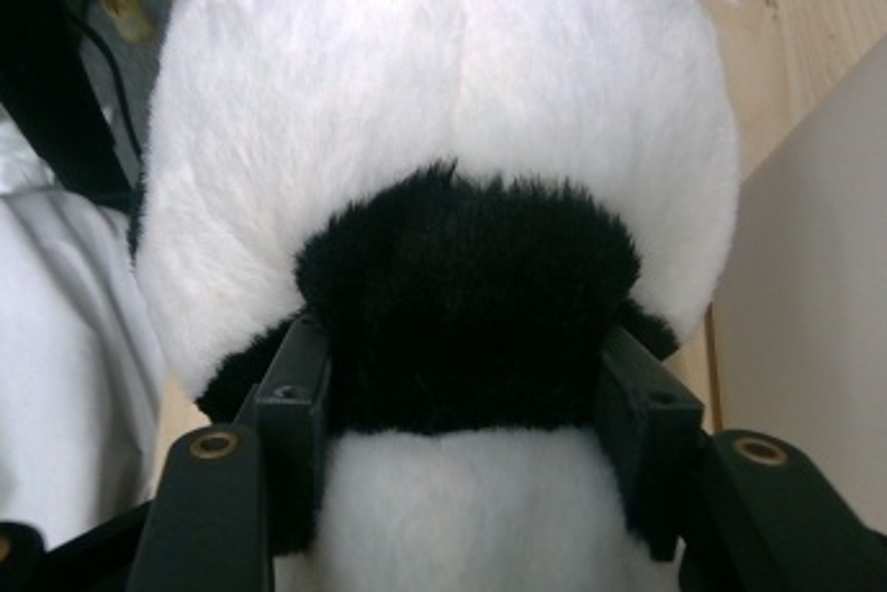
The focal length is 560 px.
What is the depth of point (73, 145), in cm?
42.9
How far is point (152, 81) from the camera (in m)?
1.07
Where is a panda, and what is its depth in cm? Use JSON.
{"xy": [443, 173], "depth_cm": 8.2}
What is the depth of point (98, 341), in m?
0.29
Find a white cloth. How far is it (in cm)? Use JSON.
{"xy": [8, 356], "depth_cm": 26.7}
